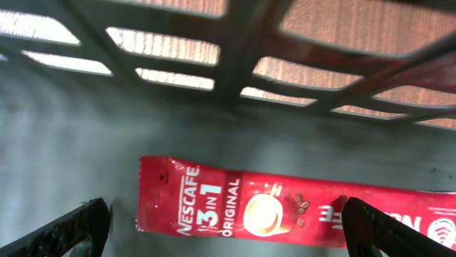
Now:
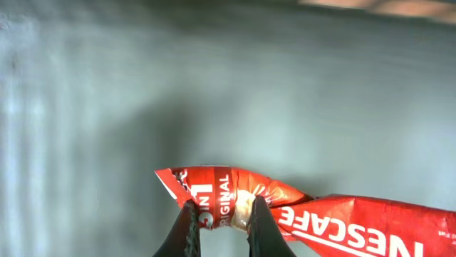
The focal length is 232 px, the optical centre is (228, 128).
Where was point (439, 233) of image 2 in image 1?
moved
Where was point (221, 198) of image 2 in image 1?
moved
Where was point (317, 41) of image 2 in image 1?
[334, 132]
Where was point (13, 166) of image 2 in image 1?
out of view
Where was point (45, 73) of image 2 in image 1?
[36, 146]
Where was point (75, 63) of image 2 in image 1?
[71, 137]
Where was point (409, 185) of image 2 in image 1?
out of view
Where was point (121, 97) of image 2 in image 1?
[113, 177]
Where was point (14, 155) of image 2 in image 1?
out of view
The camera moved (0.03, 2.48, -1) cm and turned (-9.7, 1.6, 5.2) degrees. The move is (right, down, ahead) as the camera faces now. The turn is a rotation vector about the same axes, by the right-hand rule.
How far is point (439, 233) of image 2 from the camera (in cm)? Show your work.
Match in image 1: it moved, so can't triangulate
Depth by eye ≈ 9.4 cm
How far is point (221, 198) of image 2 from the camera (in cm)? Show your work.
Match in image 1: it moved, so can't triangulate
Depth by eye ≈ 8.7 cm
